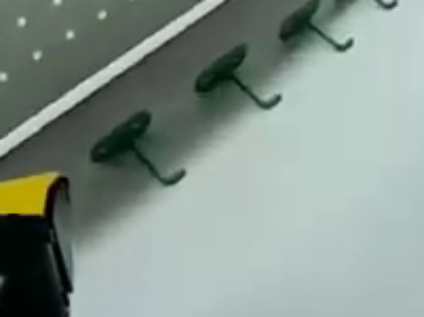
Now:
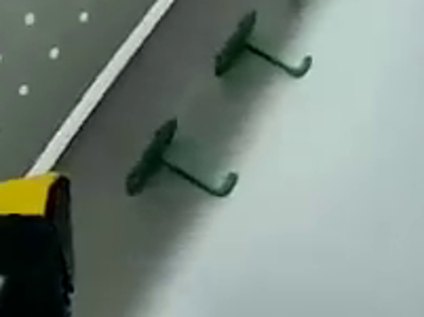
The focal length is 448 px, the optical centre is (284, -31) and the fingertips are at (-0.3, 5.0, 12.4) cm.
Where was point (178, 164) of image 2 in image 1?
[143, 152]
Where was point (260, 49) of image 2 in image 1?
[240, 80]
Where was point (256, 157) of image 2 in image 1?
[208, 162]
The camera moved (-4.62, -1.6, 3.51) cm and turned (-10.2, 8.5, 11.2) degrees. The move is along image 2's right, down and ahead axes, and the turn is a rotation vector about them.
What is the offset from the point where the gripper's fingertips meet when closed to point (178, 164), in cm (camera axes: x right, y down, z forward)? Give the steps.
Match in image 1: (143, 152)
Lens distortion: significant, but it mostly cancels in the depth
Corrected for the turn = (143, 152) rotated by (10.2, -8.5, -11.2) degrees = (109, 101)
Disparity in x = 109 - 178 = -69 px
Pixels from centre = 109 - 284 = -175 px
Depth = (focal length * move right - pixels from centre * move ahead) / disparity = (448 * (-4.62) - (-175) * 3.51) / (-69) = (-2069.76 - (-614.25)) / (-69) = -1455.51 / (-69) = 21.1 cm
Right of the camera ≈ -5.5 cm
Down from the camera ≈ 10.1 cm
From the fingertips = (right, down, depth) - fingertips = (-5.5, 10.1, 21.1) - (-0.3, 5.0, 12.4) = (-5.2, 5.1, 8.7) cm
Would closing now pinch that exact spot? no
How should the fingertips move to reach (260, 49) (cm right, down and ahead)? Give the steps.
Match in image 1: (240, 80)
Lens distortion: small
Corrected for the turn = (240, 80) rotated by (10.2, -8.5, -11.2) degrees = (189, 13)
Disparity in x = 189 - 260 = -71 px
Pixels from centre = 189 - 284 = -95 px
Depth = (focal length * move right - pixels from centre * move ahead) / disparity = (448 * (-4.62) - (-95) * 3.51) / (-71) = (-2069.76 - (-333.45)) / (-71) = -1736.31 / (-71) = 24.5 cm
Right of the camera = (x - centre x) * depth / focal length = (260 - 284) * 24.5 / 448 = -1.3 cm
Down from the camera = (y - centre y) * depth / focal length = (49 - (-31)) * 24.5 / 448 = 4.4 cm
From the fingertips = (right, down, depth) - fingertips = (-1.3, 4.4, 24.5) - (-0.3, 5.0, 12.4) = (-1.0, -0.6, 12.1) cm
Would closing now pinch that exact spot? no
